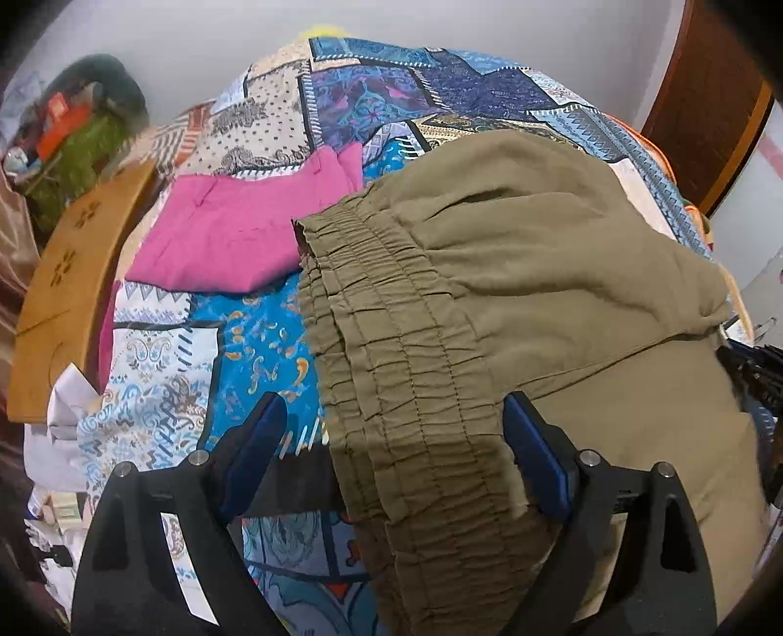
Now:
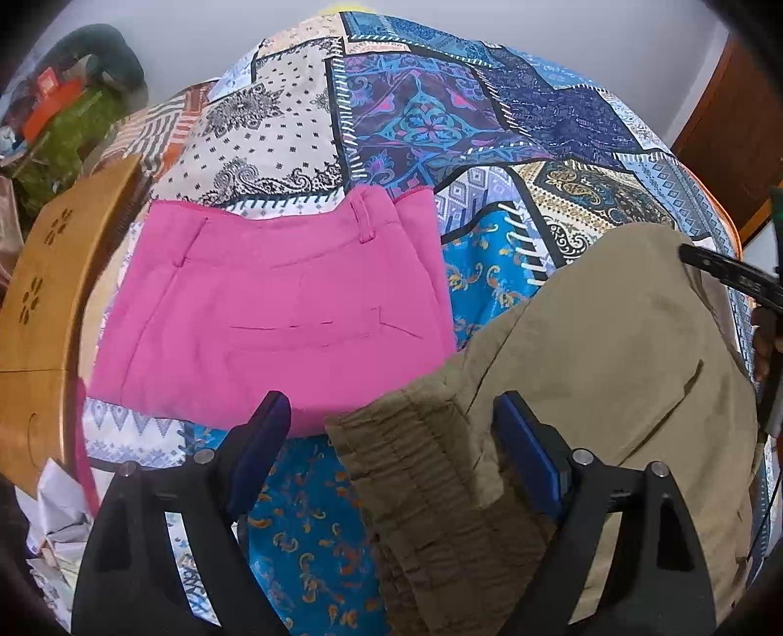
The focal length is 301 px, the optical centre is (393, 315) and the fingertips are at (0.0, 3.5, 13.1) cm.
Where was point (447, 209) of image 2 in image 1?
[369, 151]
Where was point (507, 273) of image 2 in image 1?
[395, 166]
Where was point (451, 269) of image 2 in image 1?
[367, 179]
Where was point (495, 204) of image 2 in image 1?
[393, 138]
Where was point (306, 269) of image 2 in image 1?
[281, 196]
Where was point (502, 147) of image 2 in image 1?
[418, 115]
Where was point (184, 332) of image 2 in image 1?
[200, 236]
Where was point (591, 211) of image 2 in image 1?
[460, 129]
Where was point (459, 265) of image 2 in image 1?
[372, 175]
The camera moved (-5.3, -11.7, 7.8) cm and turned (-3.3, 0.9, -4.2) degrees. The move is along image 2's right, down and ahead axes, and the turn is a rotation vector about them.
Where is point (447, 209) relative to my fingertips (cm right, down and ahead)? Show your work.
Same point in image 1: (369, 151)
Lens distortion: too large to triangulate
Depth ≈ 19.1 cm
Right of the camera ≈ 3.6 cm
Down from the camera ≈ -7.1 cm
From the fingertips = (right, down, depth) - fingertips = (3.6, -7.1, 19.1) - (0.0, 3.5, 13.1) = (3.6, -10.6, 6.0) cm
Between the fingers? no
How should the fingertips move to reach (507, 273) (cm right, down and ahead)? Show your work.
Same point in image 1: (395, 166)
Lens distortion: too large to triangulate
Depth ≈ 15.2 cm
Right of the camera ≈ 6.1 cm
Down from the camera ≈ -2.2 cm
From the fingertips = (right, down, depth) - fingertips = (6.1, -2.2, 15.2) - (0.0, 3.5, 13.1) = (6.1, -5.7, 2.1) cm
Between the fingers? no
